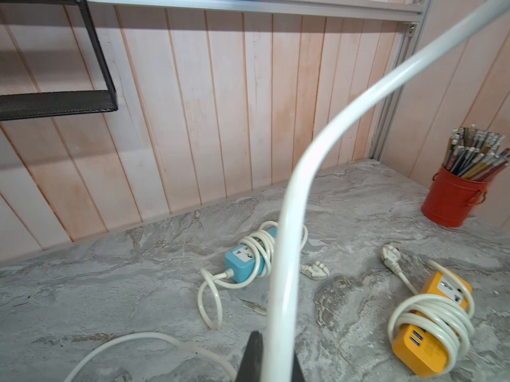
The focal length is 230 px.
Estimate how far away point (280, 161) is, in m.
0.647
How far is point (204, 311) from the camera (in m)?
0.354
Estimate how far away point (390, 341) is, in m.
0.324
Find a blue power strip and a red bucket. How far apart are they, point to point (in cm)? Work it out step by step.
Blue power strip: at (240, 260), depth ≈ 36.3 cm
Red bucket: at (455, 194), depth ≈ 49.2 cm
Offset across the image ≈ 45.3 cm
Depth offset = 49.2 - 36.3 = 12.9 cm
Straight-line distance = sqrt(offset across the image^2 + depth offset^2) = sqrt(45.3^2 + 12.9^2) = 47.1 cm
